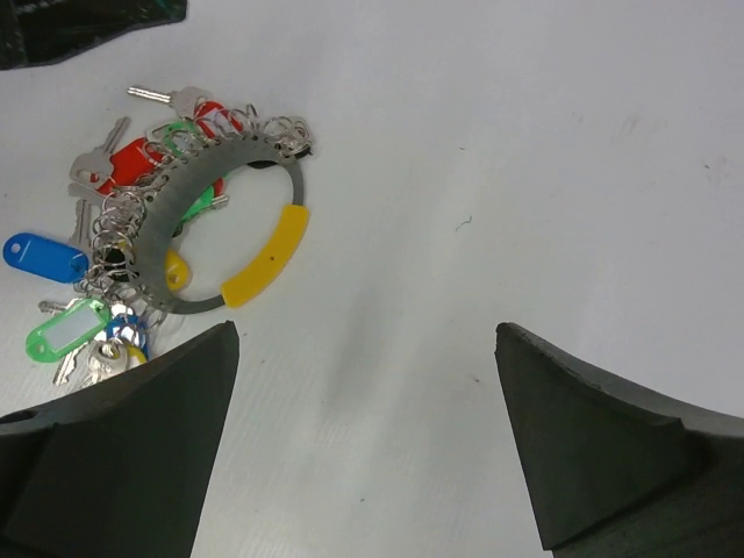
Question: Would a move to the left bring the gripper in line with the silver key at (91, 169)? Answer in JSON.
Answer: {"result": true}

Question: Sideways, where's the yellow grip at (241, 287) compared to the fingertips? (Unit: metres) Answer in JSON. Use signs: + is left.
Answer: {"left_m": 0.081}

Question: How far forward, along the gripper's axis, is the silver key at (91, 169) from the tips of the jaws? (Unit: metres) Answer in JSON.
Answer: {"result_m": 0.152}

